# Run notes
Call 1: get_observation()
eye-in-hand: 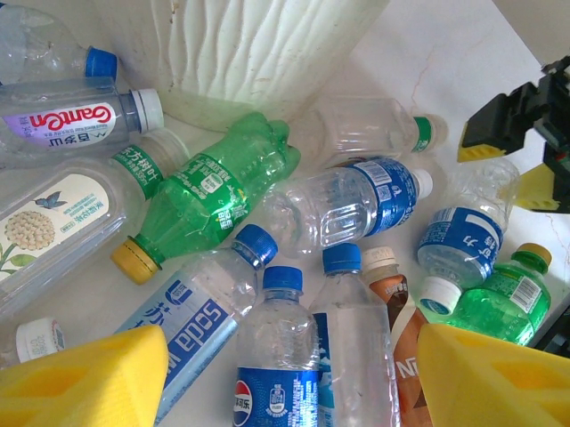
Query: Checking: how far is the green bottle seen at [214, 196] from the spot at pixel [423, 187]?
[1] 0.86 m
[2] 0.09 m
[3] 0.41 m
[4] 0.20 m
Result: 4
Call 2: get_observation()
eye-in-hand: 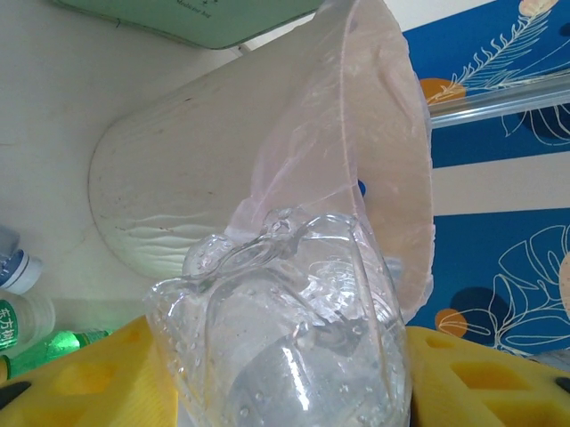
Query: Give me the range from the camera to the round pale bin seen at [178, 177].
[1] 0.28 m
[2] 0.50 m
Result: 1
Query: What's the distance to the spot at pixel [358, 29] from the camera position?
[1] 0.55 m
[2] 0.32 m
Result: 2
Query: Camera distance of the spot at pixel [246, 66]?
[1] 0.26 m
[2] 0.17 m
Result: 1
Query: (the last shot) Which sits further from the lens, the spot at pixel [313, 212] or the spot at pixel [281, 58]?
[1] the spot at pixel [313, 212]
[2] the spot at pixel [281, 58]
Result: 2
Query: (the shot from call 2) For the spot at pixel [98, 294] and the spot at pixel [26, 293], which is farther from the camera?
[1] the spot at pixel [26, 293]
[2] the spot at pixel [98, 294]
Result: 2
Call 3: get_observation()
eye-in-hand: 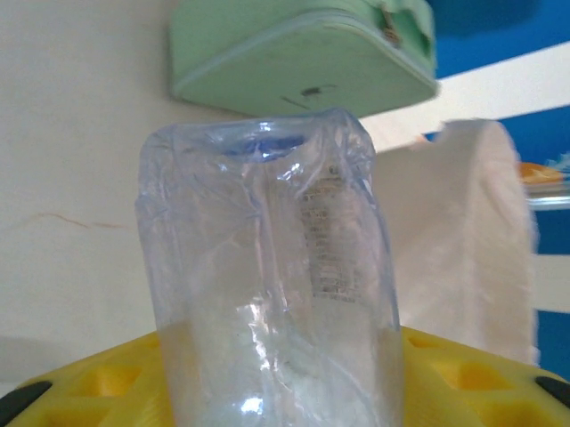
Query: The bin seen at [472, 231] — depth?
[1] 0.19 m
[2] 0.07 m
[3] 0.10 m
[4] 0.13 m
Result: 1
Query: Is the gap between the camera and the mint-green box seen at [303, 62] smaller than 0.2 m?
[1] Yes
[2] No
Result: 2
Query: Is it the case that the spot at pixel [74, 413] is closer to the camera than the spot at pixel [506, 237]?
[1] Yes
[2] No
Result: 1
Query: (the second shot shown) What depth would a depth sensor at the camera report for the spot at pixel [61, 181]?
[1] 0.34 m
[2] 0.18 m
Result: 1
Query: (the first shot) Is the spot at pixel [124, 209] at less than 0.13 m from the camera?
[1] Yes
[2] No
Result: 2
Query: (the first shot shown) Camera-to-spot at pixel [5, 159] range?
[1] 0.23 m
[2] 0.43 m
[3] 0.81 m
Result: 1
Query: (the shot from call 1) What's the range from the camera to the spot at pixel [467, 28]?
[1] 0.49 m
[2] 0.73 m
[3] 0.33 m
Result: 1
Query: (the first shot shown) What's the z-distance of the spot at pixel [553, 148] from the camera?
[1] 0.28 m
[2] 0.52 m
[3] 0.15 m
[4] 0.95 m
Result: 1
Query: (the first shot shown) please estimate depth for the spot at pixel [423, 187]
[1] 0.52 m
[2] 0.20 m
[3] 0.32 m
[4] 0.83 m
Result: 3
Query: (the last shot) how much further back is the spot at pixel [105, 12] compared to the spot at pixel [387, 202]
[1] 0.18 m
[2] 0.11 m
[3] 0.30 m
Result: 2
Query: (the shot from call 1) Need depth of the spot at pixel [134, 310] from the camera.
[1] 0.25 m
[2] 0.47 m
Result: 1
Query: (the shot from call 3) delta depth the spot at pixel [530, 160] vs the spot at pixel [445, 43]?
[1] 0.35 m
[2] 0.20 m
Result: 2
